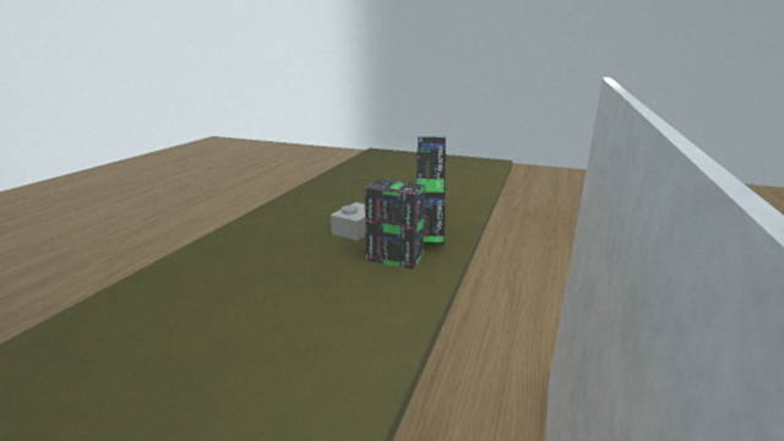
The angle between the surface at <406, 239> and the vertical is 0 degrees.
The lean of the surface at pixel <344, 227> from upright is 0 degrees.
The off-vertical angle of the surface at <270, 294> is 90 degrees.
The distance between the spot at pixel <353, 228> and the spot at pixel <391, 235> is 15 centimeters.
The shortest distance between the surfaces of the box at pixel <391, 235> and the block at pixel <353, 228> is 6 centimeters.
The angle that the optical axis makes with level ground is 22 degrees.
